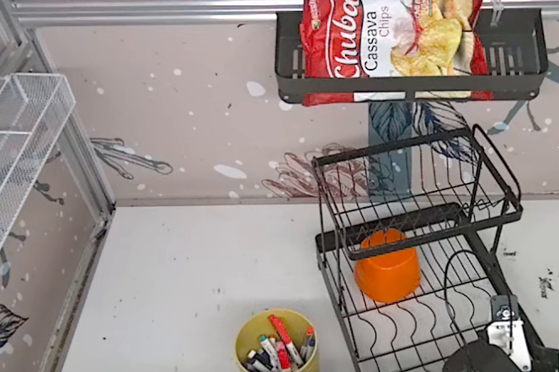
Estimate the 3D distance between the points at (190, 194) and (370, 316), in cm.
49.4
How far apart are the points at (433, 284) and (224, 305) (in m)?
0.370
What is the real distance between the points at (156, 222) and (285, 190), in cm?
26.7
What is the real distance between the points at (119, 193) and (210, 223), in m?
0.221
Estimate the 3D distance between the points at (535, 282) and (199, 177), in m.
0.686
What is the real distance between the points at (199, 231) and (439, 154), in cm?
49.8
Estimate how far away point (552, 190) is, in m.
1.279
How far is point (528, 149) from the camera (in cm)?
120.2
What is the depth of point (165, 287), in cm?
109.8
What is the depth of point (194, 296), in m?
1.090
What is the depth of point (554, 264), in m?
1.126
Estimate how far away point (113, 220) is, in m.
1.234
